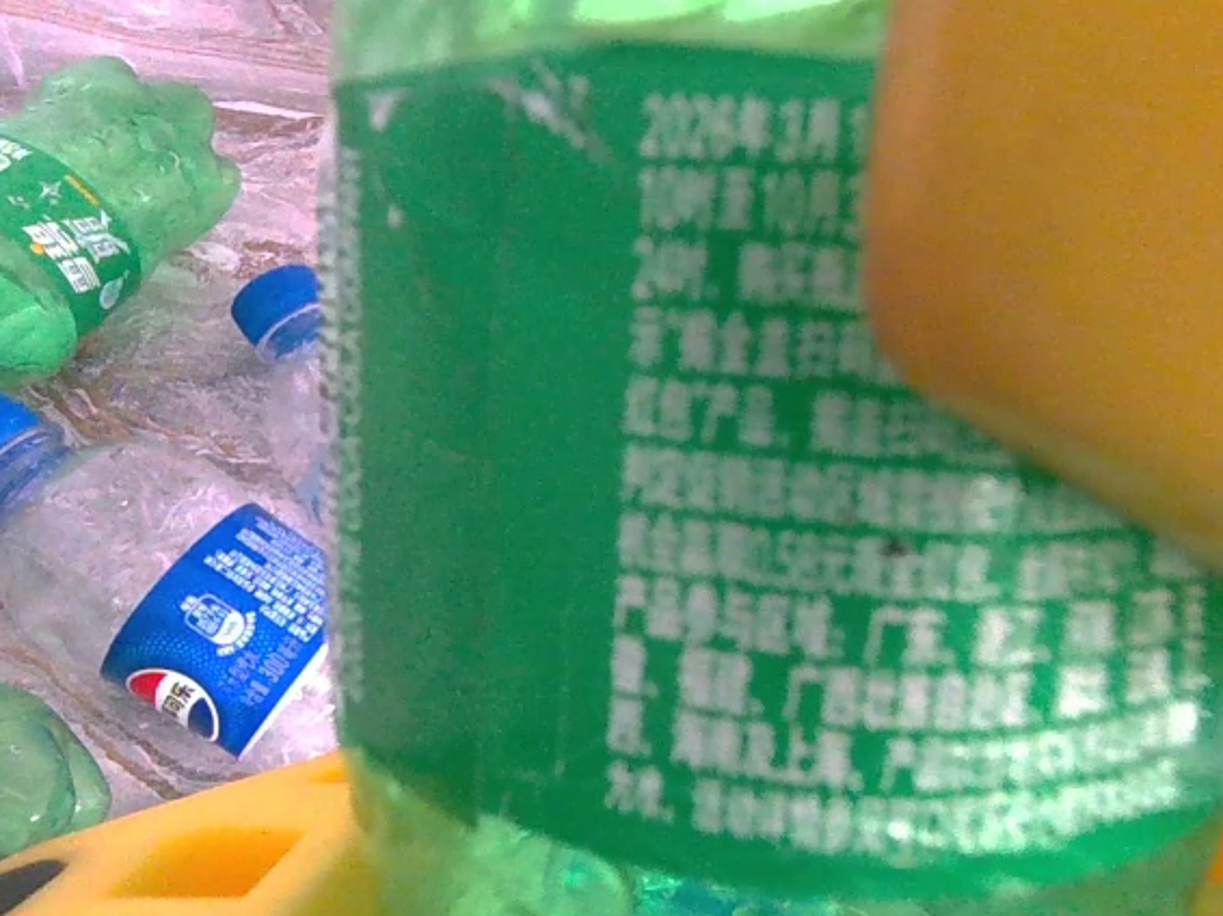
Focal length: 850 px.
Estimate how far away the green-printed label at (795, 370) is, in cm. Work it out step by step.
Physical size ≈ 5.2 cm
Opposite edges: (795, 57), (795, 888)
Apparent size = 888 − 57 = 831 px
Depth = focal length × physical size / apparent size = 850 × 5.2 / 831 = 5.3 cm
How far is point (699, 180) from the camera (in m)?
0.052
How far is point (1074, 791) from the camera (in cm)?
5.5
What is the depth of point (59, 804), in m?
0.168
